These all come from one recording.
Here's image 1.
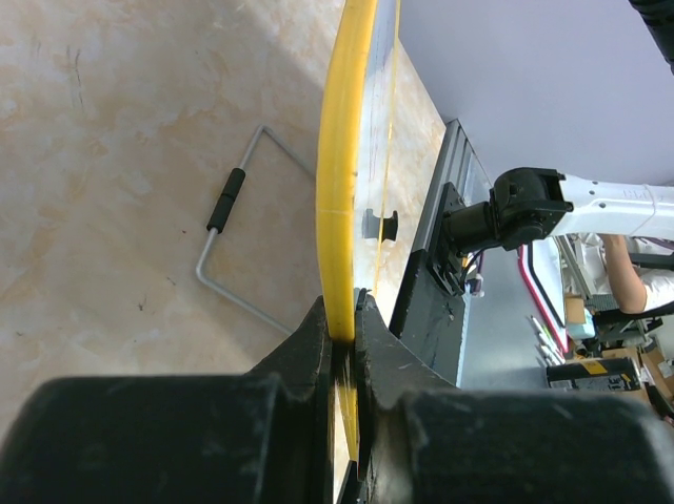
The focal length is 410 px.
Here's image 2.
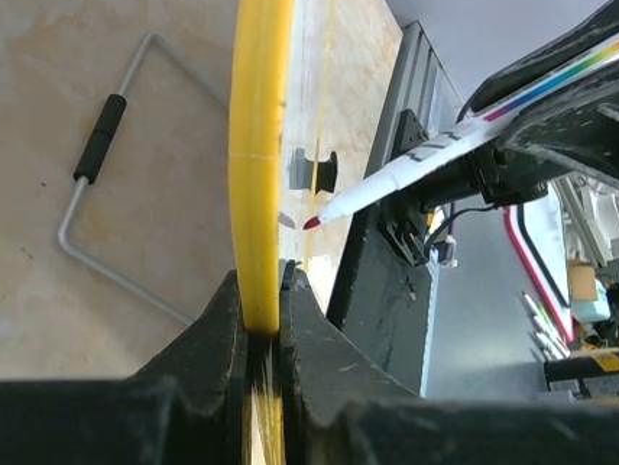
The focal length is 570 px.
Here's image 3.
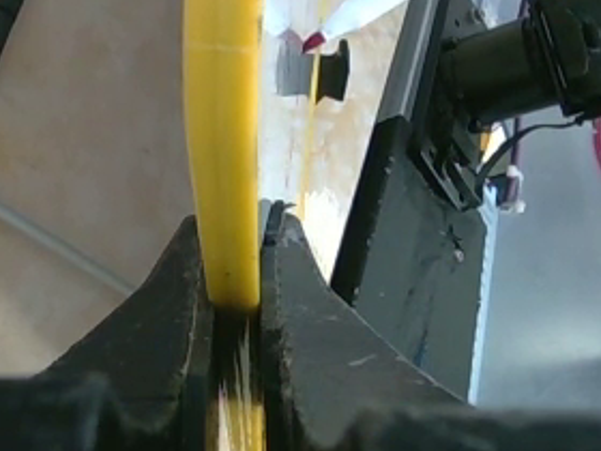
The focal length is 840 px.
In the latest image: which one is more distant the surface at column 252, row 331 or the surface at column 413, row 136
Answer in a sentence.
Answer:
Out of the surface at column 252, row 331 and the surface at column 413, row 136, the one further from the camera is the surface at column 413, row 136.
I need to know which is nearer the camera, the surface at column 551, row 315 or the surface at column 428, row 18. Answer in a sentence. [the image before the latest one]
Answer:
Between the surface at column 551, row 315 and the surface at column 428, row 18, the lens is nearest to the surface at column 428, row 18.
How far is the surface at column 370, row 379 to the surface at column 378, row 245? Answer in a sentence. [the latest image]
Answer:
The segment joining the surface at column 370, row 379 and the surface at column 378, row 245 has a length of 42.2 centimetres.
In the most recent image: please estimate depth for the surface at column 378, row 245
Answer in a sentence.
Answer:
The surface at column 378, row 245 is at a depth of 45.6 centimetres.
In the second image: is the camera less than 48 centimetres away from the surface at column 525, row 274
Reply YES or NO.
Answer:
NO
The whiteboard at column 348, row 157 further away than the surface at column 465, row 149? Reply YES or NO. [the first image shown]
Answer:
NO
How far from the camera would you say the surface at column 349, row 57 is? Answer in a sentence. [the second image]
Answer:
The surface at column 349, row 57 lies at roughly 56.8 centimetres from the camera.
